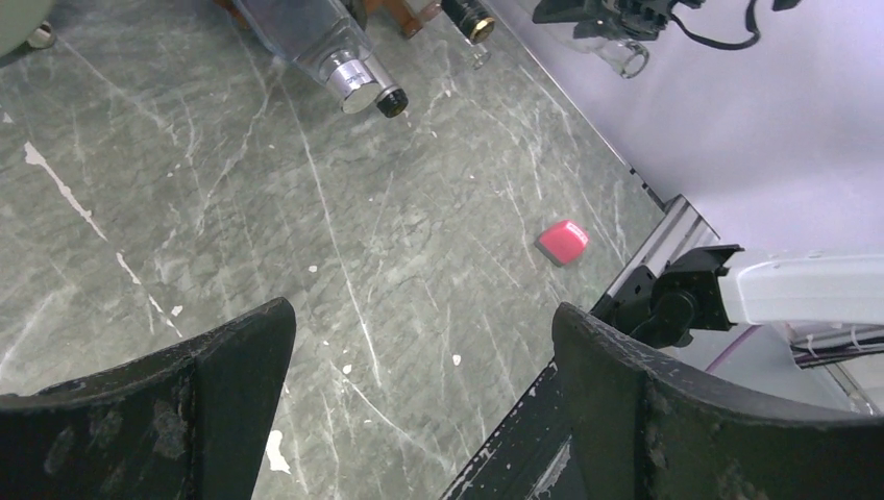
Q1. From where this photo was taken, how far away is the silver cap at (351,83)?
A1. 311mm

Q2. What's the minimum gripper opening that fits around the silver cap at (351,83)?
A2. 29mm

